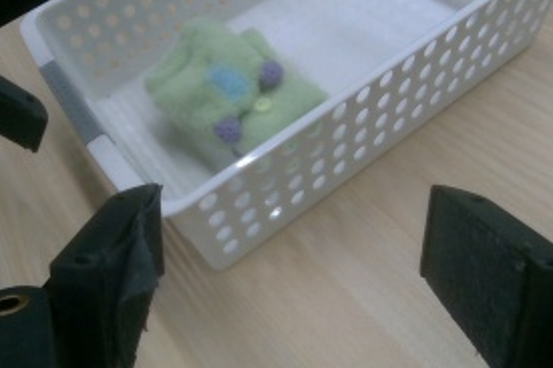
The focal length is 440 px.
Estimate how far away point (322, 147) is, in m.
0.22
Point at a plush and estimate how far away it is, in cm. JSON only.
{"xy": [228, 91], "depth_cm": 25.9}
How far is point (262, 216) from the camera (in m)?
0.23
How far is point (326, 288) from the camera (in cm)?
22.9
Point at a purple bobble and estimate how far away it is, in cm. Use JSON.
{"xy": [270, 69], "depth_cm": 26.4}
